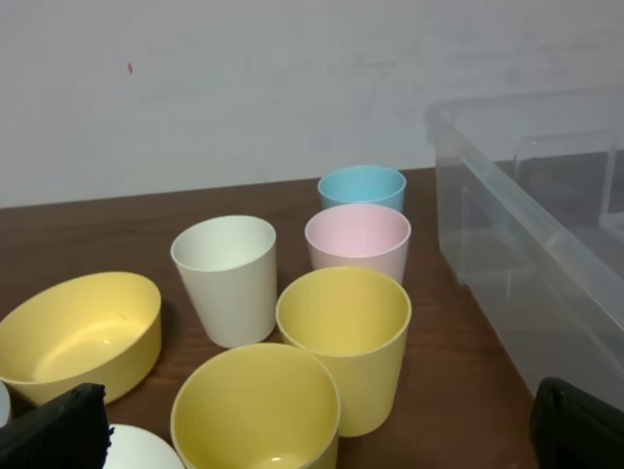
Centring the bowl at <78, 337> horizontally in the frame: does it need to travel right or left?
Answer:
Right
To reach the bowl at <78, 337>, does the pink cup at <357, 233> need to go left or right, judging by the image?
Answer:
Left
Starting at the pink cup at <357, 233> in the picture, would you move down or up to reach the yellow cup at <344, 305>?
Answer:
Down
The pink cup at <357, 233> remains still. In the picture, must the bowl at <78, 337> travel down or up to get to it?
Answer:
Up
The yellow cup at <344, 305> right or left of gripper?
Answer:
Right
